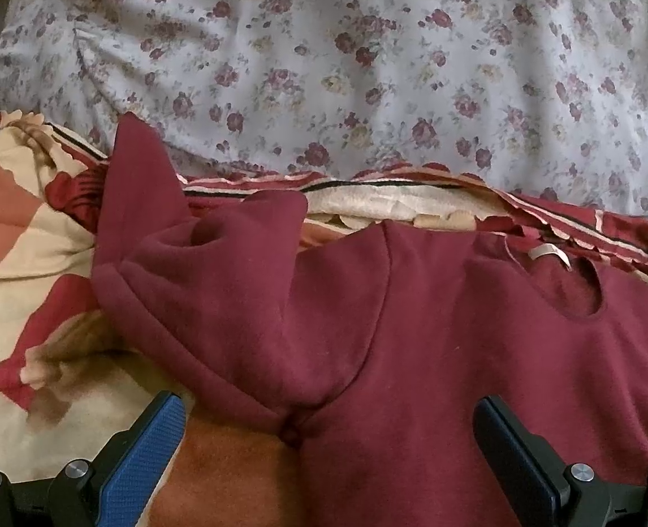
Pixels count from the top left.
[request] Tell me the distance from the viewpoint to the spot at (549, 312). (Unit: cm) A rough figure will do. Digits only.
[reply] 20
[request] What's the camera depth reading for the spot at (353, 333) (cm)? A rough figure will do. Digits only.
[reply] 17
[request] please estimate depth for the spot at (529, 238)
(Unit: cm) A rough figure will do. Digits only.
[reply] 30
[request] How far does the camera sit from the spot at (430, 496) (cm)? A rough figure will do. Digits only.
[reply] 11
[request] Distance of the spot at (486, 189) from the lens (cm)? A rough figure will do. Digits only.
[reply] 32
